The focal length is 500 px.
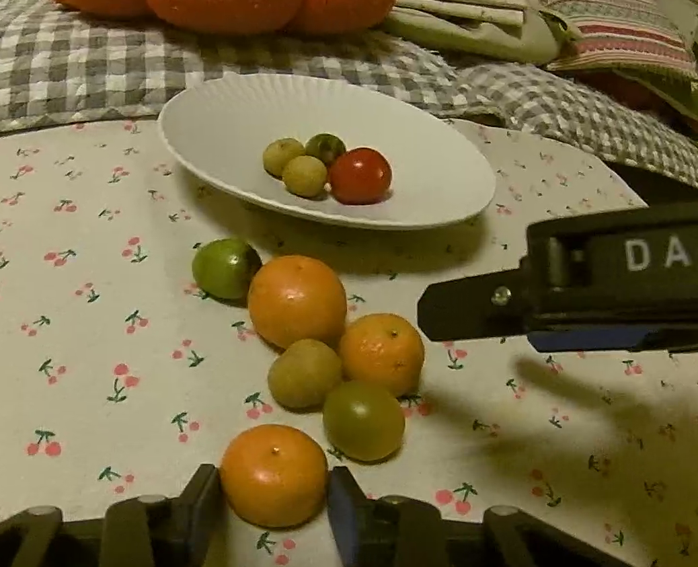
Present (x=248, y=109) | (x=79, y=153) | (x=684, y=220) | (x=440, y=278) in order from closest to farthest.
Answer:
(x=684, y=220), (x=440, y=278), (x=79, y=153), (x=248, y=109)

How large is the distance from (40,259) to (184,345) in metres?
0.098

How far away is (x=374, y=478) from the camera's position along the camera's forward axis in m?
0.175

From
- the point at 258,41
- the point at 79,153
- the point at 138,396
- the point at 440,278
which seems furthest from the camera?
the point at 258,41

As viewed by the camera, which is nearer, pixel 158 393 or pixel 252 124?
pixel 158 393

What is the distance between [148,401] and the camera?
0.176m

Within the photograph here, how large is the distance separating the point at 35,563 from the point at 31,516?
0.020 metres

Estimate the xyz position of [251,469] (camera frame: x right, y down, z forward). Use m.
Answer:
(-0.029, 0.056, 0.142)

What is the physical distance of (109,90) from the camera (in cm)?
32.9

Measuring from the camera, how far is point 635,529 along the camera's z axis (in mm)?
179

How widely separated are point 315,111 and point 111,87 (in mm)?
155

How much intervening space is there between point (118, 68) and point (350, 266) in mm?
247

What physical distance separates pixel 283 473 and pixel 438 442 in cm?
7.6

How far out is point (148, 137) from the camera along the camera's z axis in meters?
0.327

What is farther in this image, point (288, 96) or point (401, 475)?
point (288, 96)

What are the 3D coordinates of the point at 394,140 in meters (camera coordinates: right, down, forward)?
(0.035, -0.105, 0.360)

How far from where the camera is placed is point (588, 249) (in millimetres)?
93

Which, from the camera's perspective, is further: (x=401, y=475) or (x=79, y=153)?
(x=79, y=153)

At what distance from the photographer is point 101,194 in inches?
10.45

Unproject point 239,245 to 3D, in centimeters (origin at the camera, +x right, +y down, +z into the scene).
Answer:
(-4.8, -1.7, 21.7)

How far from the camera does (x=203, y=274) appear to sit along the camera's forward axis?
0.708ft

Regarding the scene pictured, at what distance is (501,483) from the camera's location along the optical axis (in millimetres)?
184

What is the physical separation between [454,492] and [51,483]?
0.490ft
